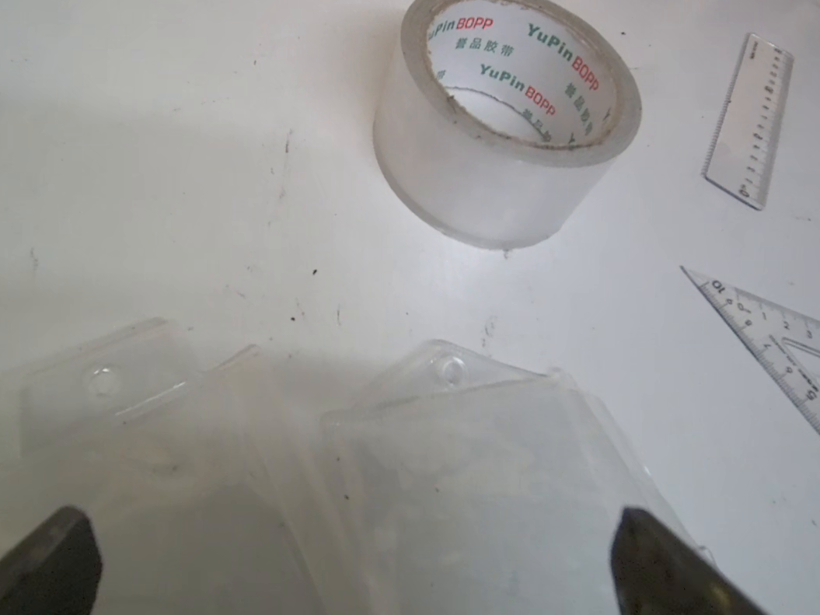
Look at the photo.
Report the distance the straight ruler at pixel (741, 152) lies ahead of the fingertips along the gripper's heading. 7.9 inches
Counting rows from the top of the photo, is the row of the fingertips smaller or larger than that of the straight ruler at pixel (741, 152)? larger
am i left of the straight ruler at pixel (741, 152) yes
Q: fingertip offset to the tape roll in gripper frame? 3.0 inches right / 1.0 inches up / 7.5 inches forward
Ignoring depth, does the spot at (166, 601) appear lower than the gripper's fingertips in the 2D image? yes
